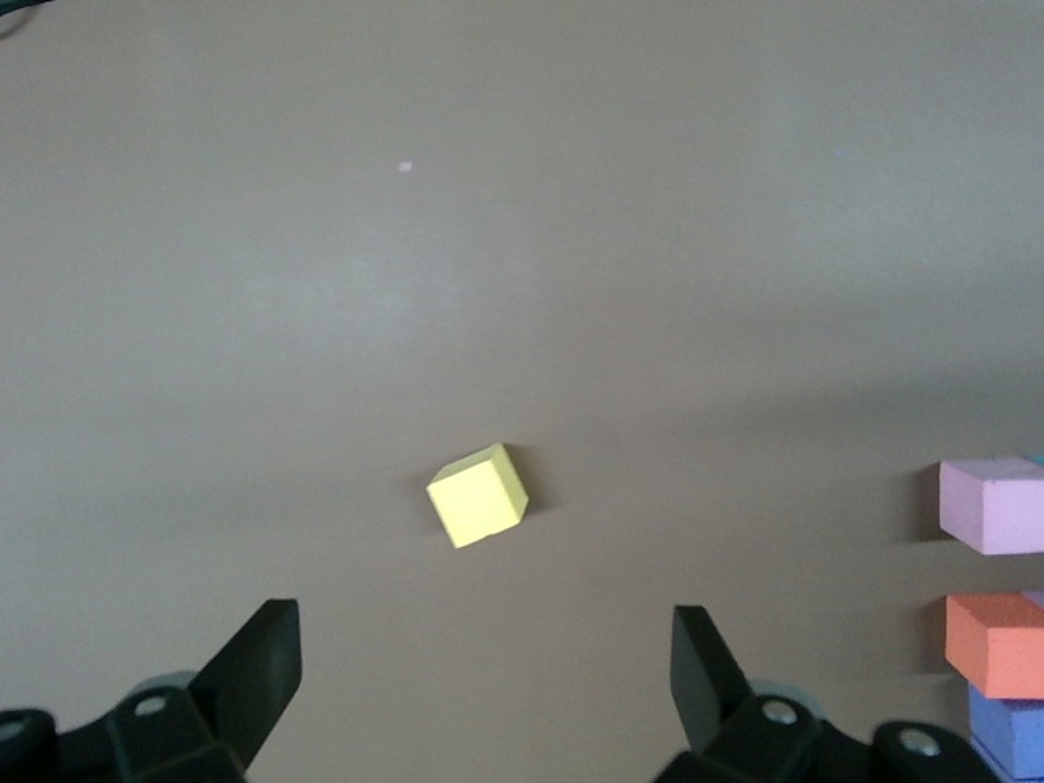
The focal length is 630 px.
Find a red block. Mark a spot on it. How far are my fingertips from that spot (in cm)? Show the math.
Where the fingertips would meet: at (487, 637), depth ≈ 16.4 cm
Red block: at (995, 632), depth ≈ 49.7 cm
Ahead = object depth − fingertip depth = 49.7 − 16.4 = 33.3 cm
Right of the fingertips ≈ 38.2 cm
Down from the fingertips ≈ 12.3 cm
Distance = √(ahead² + right² + down²) = √(33.3² + 38.2² + 12.3²) = 52.1 cm
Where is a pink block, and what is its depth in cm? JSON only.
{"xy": [990, 498], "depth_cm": 47.9}
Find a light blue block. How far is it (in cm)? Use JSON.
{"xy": [1005, 725], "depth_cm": 51.8}
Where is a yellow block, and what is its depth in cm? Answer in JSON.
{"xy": [480, 498], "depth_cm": 51.8}
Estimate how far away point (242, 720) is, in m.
0.12
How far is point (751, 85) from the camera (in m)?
0.51
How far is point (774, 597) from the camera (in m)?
0.57
